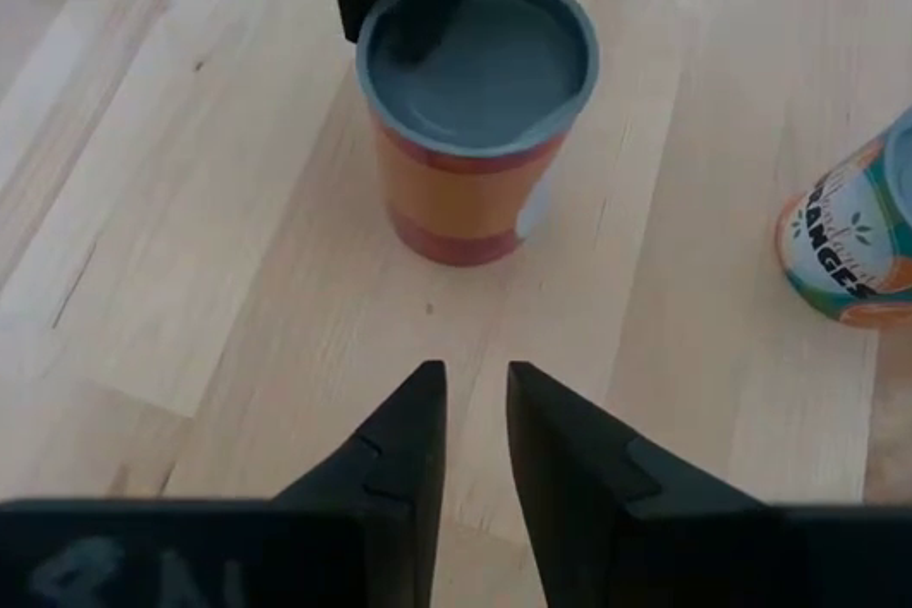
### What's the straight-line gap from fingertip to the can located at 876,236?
15.2 cm from the fingertips.

